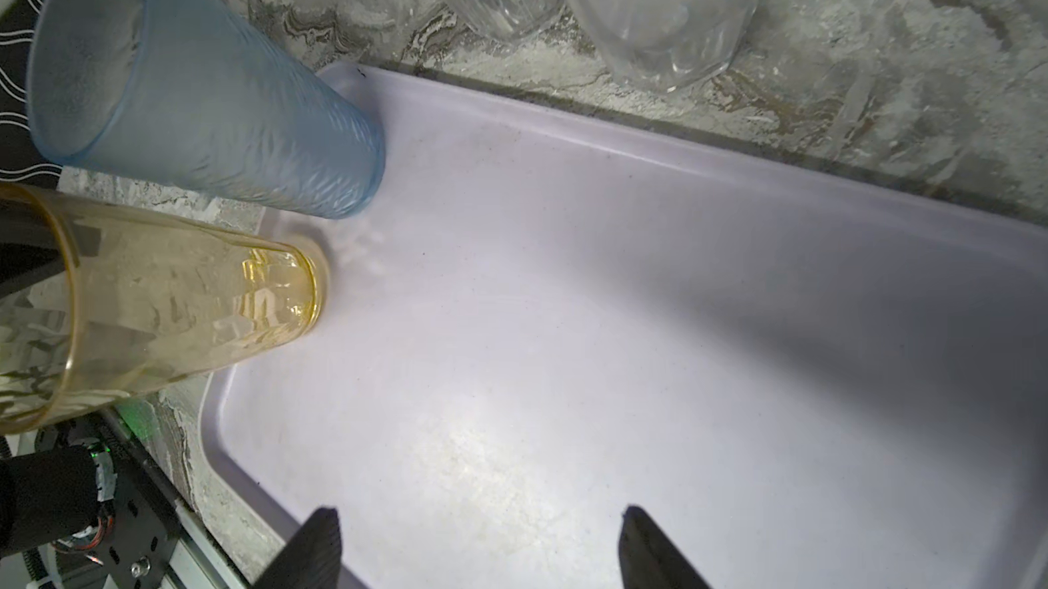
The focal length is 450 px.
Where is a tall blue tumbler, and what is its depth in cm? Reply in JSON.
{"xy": [168, 96], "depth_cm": 16.0}
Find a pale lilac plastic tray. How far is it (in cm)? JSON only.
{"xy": [826, 365], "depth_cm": 17.4}
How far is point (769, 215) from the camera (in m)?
0.187
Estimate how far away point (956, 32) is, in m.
0.169
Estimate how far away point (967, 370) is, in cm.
15.7
